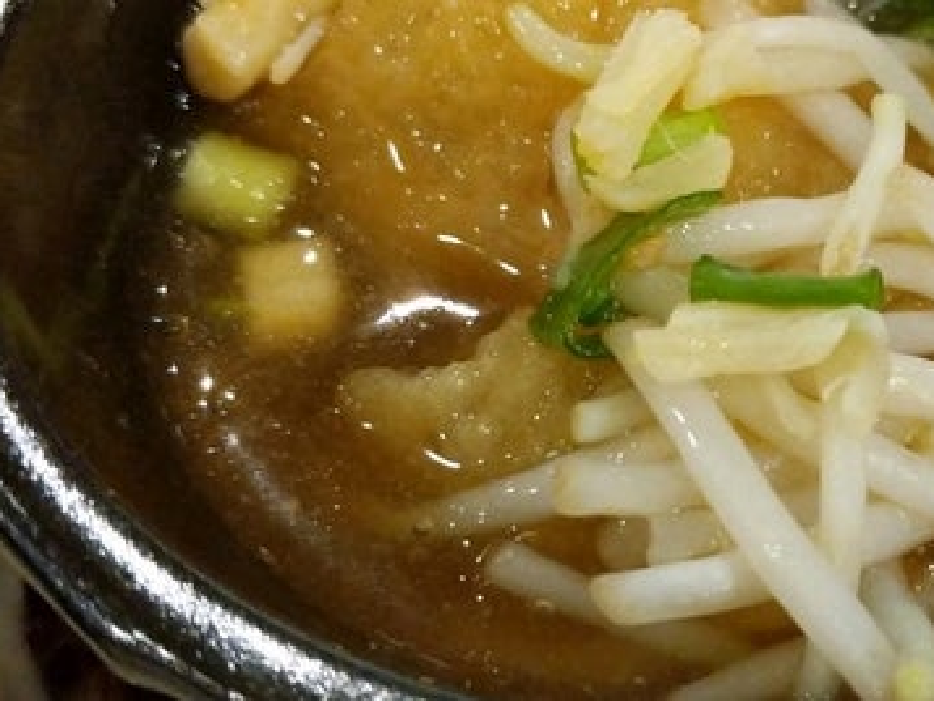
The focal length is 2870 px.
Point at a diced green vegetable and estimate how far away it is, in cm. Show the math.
Location: (783, 286)
Edges: (689, 281), (882, 294)
Size in the image = √((882 − 689)² + (294 − 281)²) = 193 px
Real size ≈ 1.8 cm
Distance = focal length × real size / size in the image = 2870 × 1.8 / 193 = 26.8 cm
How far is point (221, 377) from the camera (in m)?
0.293
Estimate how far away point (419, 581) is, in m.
0.275
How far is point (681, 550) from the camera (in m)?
0.268
